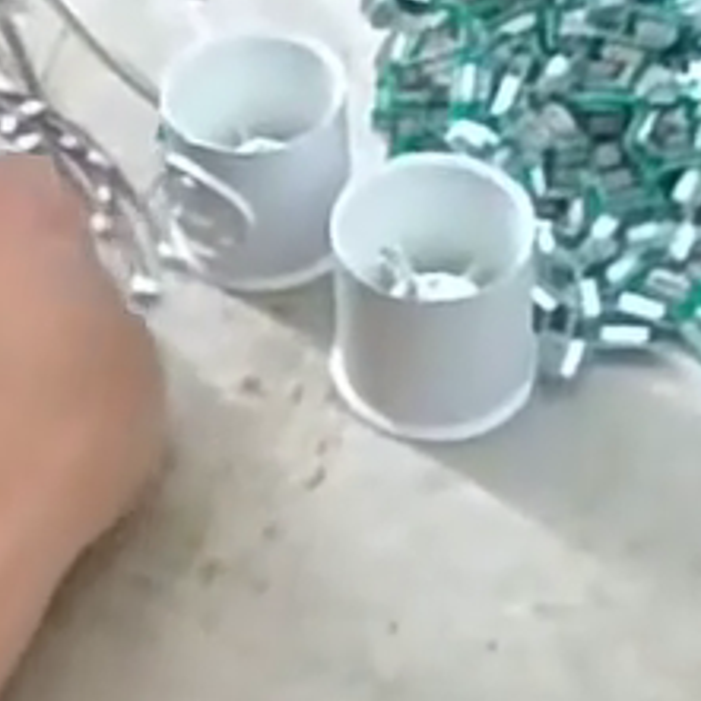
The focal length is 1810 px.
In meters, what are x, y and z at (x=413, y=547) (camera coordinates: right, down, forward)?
(0.015, 0.048, 0.454)

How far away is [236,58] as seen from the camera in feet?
1.63

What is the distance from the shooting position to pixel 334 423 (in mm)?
480

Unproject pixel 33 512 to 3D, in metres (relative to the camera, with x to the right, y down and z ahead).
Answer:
(-0.069, 0.035, 0.398)

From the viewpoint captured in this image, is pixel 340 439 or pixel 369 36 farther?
pixel 369 36

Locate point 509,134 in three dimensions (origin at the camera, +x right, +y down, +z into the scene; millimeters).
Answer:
(46, -63, 526)

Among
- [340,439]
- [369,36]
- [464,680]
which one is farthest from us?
[369,36]

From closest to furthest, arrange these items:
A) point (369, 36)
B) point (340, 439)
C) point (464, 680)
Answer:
point (464, 680), point (340, 439), point (369, 36)

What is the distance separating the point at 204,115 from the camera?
19.40 inches

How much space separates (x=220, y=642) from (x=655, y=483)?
4.58 inches

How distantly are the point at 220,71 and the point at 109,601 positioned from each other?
0.483 ft

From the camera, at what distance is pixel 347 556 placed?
0.45 meters

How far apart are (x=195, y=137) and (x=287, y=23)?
105 millimetres

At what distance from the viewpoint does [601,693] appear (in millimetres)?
429

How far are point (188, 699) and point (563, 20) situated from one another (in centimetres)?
23.4

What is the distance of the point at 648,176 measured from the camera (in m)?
0.52

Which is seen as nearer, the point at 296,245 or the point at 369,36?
the point at 296,245

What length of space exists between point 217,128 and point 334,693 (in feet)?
0.51

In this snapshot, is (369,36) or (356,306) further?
(369,36)

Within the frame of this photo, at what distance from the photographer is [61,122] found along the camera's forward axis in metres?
0.55

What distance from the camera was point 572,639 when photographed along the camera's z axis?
43.7cm

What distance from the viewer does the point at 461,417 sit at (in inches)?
18.60

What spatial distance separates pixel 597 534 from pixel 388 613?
56mm
